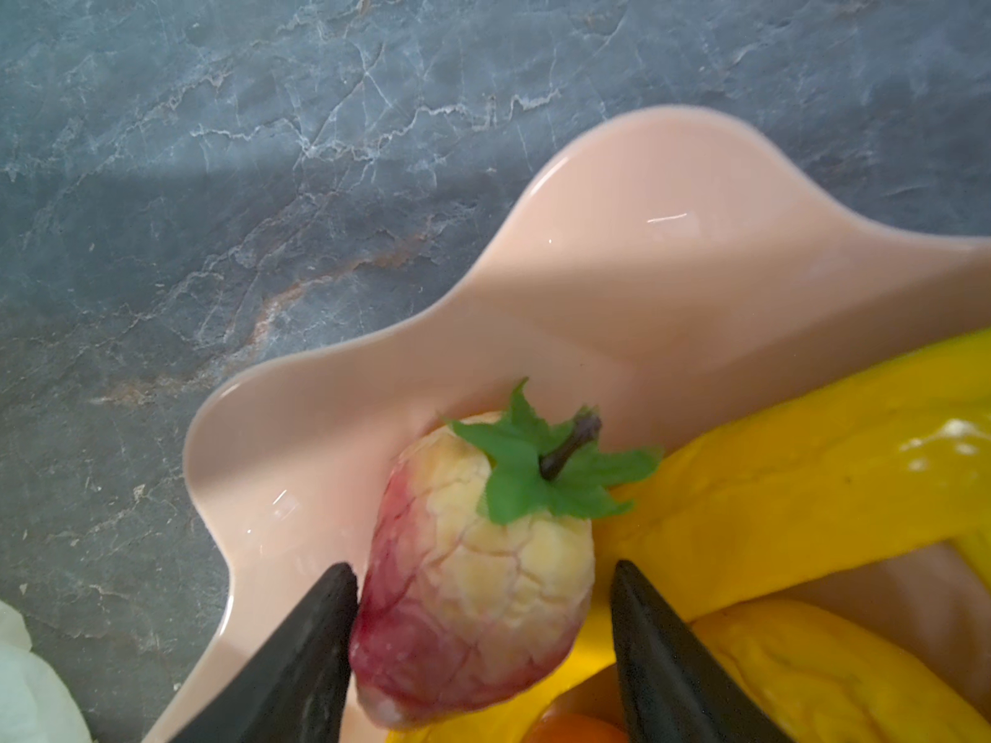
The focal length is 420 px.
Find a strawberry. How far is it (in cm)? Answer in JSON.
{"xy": [478, 579], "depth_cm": 7.3}
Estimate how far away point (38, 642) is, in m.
0.199
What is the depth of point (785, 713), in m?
0.076
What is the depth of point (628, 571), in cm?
8.3
